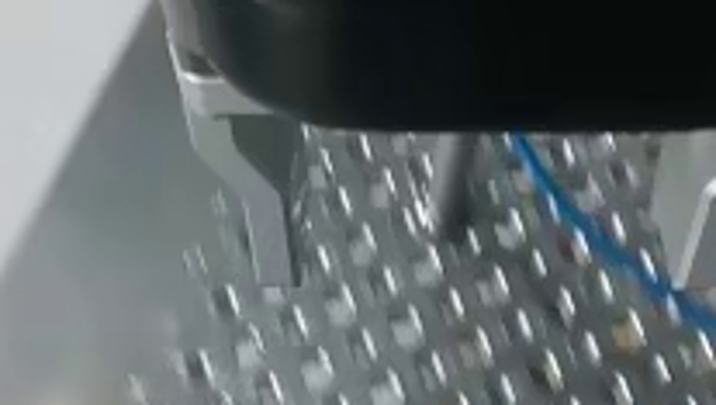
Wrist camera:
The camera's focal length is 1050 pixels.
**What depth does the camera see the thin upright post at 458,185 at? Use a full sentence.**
Relative to the camera, the thin upright post at 458,185 sits at a depth of 30.7 centimetres.

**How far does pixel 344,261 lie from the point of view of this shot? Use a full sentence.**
The z-distance from the camera to pixel 344,261 is 30.6 centimetres.

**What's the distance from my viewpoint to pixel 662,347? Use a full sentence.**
From the viewpoint of this photo, pixel 662,347 is 29.6 centimetres away.

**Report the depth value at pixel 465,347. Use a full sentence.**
Relative to the camera, pixel 465,347 sits at a depth of 29.4 centimetres.

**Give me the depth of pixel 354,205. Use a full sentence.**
From where the picture was taken, pixel 354,205 is about 31.5 centimetres away.

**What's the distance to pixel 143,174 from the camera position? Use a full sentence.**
Seen from the camera, pixel 143,174 lies at a depth of 31.8 centimetres.

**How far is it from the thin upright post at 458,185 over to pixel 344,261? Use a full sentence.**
The actual distance between the thin upright post at 458,185 and pixel 344,261 is close to 4.0 centimetres.

